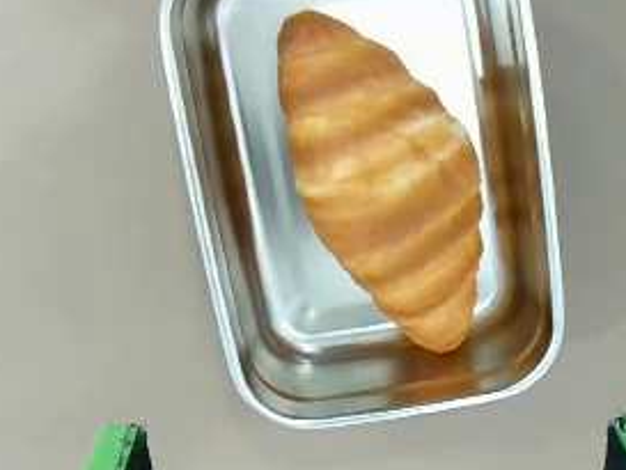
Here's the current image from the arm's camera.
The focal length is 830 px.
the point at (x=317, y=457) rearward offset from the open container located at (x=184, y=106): 78mm
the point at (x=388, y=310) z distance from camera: 326mm
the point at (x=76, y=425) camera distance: 381mm
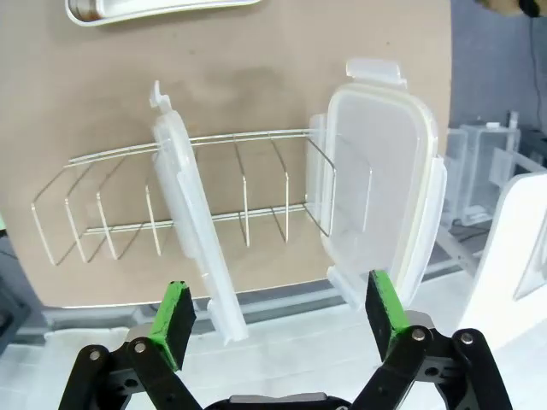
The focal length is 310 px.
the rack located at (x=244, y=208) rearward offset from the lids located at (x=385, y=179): 114mm
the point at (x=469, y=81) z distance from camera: 1202mm
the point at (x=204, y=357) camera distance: 1369mm
